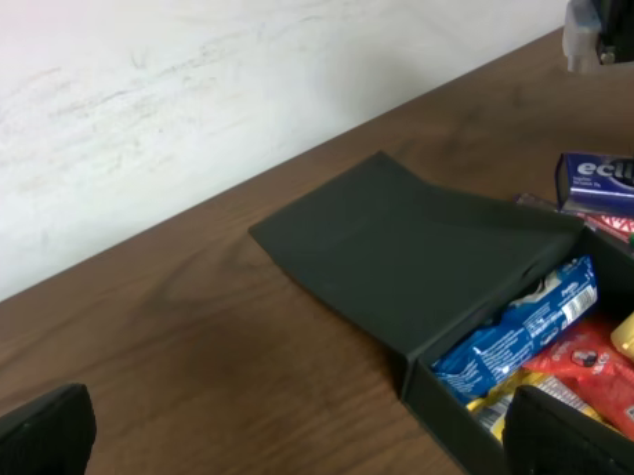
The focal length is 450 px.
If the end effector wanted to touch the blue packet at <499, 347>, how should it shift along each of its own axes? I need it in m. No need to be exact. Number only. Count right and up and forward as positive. (+0.16, -0.15, +0.21)
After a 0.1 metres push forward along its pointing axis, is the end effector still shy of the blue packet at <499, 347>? yes
